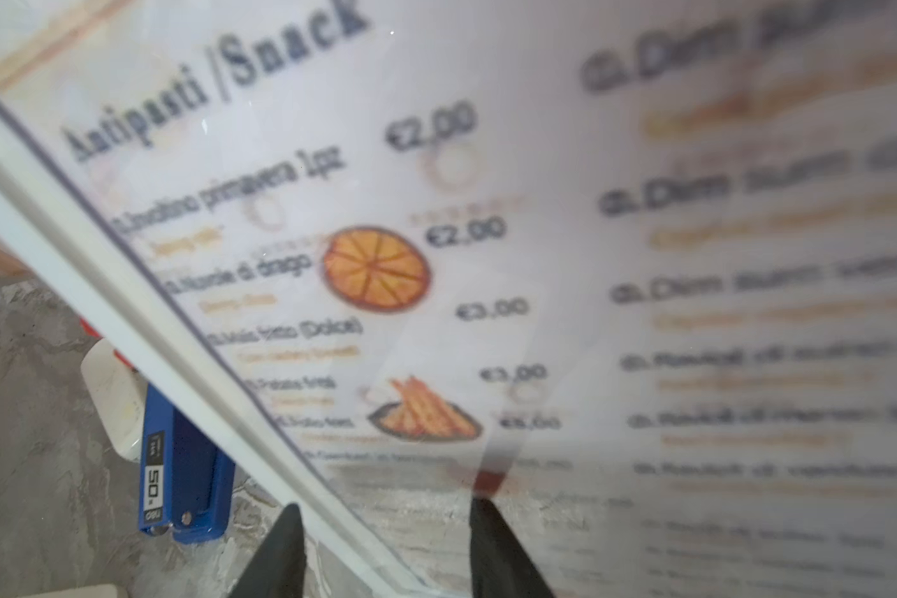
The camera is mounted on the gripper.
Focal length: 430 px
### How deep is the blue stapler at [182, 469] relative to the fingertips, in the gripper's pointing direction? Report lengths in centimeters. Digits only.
9.5

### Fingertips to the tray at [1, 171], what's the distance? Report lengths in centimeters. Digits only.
9.4

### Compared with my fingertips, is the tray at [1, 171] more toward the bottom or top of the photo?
top

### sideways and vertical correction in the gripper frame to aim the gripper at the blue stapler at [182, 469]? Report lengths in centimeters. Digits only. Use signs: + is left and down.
[+11.0, +9.2]

